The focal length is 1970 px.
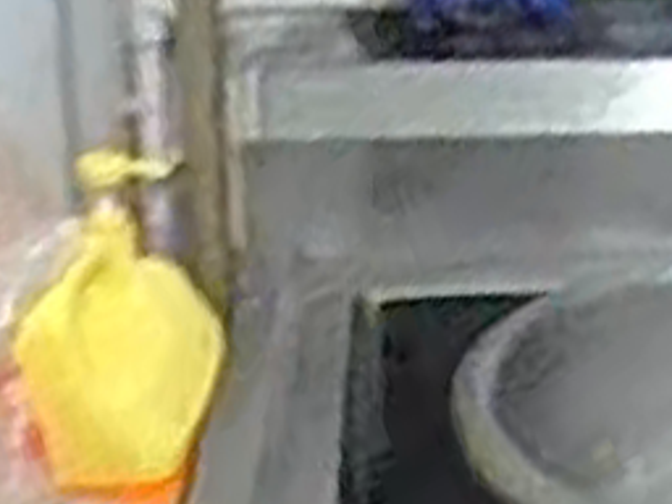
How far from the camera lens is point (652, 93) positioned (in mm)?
1320

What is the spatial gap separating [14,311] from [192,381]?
155 millimetres

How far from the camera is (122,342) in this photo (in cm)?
106.4

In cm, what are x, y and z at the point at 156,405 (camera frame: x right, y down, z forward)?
(-9.4, 8.1, 105.8)

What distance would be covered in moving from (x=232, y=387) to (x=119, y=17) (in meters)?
0.396

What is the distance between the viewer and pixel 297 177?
1.302m

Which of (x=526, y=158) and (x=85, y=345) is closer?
(x=85, y=345)

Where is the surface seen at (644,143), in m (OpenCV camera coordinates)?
(0.206, -0.073, 1.309)

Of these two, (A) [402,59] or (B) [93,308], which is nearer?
(B) [93,308]

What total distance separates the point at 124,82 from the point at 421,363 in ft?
1.113

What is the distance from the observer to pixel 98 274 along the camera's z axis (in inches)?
43.29

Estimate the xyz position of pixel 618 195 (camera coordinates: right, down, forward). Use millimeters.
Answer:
(187, -37, 1298)

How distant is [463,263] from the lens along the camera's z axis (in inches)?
50.44

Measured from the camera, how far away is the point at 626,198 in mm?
1297

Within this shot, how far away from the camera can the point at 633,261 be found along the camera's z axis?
125.9 cm

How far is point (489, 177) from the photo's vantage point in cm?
130.9

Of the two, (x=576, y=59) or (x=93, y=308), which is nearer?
(x=93, y=308)

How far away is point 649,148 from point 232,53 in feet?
0.987

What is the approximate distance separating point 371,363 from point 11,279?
324mm

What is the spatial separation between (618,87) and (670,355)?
19.8 centimetres

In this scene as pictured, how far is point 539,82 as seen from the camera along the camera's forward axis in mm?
1318
